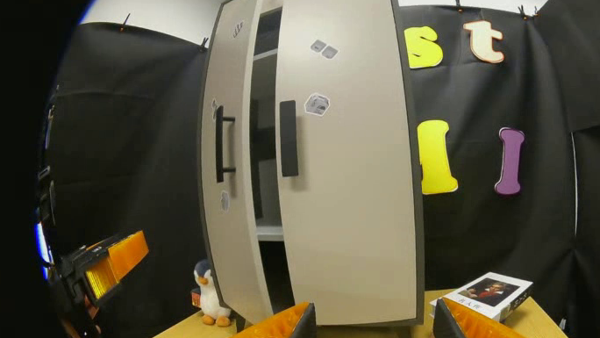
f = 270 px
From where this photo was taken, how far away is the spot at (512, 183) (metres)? 0.783 m.
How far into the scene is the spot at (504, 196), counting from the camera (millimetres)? 792 mm.
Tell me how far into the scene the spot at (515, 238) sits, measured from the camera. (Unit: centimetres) 75.7 cm.
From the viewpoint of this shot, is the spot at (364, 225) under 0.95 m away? Yes.
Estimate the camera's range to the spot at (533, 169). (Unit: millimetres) 744 mm.
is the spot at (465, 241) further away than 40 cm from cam Yes.
